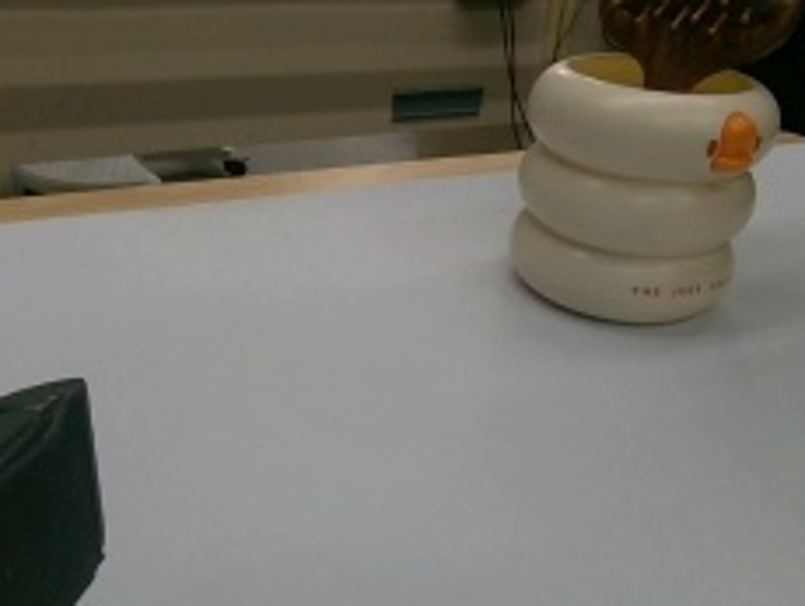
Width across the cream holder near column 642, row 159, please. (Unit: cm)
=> Looks like 9.6 cm.
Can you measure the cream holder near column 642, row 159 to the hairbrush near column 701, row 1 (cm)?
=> ~7.1 cm
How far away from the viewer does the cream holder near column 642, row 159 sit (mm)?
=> It's roughly 292 mm from the lens.
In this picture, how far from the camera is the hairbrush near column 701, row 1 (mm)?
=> It's roughly 299 mm from the lens.
